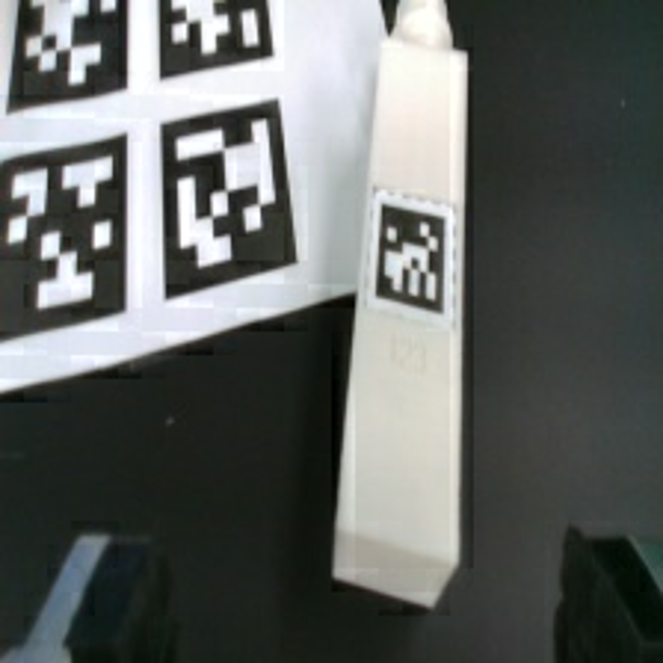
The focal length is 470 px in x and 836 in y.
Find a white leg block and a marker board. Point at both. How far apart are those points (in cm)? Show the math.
White leg block: pixel (406, 327), depth ≈ 13.2 cm
Marker board: pixel (149, 179), depth ≈ 18.3 cm
Offset in the image plane ≈ 9.8 cm
Depth offset = 18.3 − 13.2 = 5.1 cm
Total distance = √(offset in the image plane² + depth offset²) = √(9.8² + 5.1²) = 11.0 cm
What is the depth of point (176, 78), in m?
0.199
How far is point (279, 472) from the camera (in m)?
0.150
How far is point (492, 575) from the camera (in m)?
0.142
